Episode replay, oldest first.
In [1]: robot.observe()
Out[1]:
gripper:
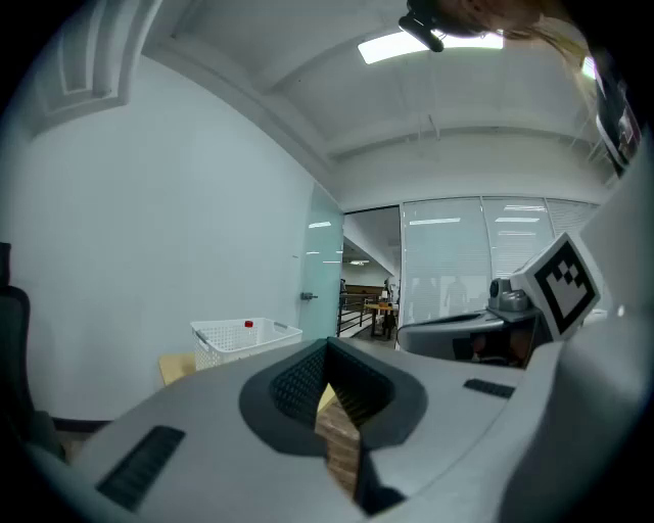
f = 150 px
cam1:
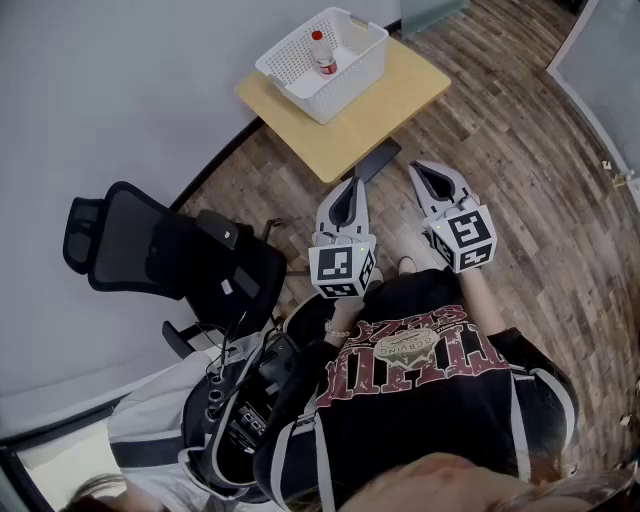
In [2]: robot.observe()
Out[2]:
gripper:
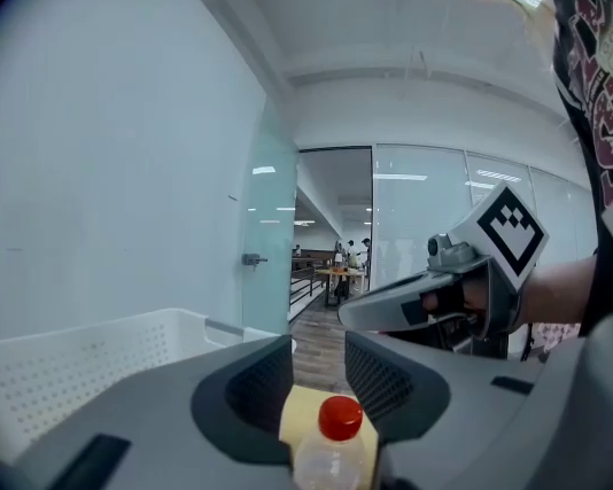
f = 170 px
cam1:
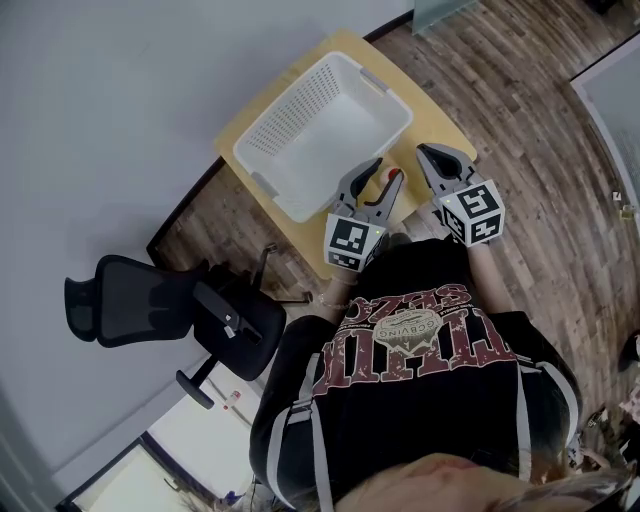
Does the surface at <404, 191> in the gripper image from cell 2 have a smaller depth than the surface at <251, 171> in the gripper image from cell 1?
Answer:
No
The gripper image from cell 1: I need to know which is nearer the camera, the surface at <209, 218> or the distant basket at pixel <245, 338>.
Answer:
distant basket at pixel <245, 338>
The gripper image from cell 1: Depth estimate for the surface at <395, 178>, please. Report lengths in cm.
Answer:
205
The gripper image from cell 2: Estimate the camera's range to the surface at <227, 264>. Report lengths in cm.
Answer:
109
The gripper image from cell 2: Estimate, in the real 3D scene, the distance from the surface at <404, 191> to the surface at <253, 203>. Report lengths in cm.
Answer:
151
